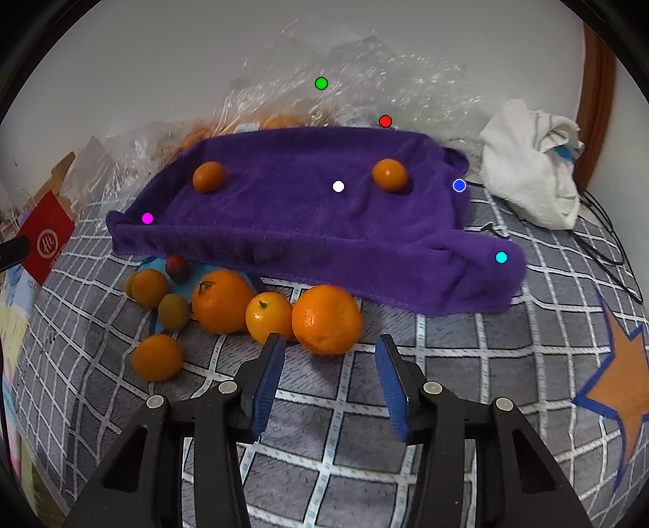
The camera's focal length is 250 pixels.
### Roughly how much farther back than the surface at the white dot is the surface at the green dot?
7.5 centimetres

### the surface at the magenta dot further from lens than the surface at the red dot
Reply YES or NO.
NO

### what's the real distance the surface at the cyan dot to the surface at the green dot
37.2 centimetres

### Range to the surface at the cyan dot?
12.8 centimetres

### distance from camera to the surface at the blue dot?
18.7 centimetres

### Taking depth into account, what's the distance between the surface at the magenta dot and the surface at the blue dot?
33.2 centimetres

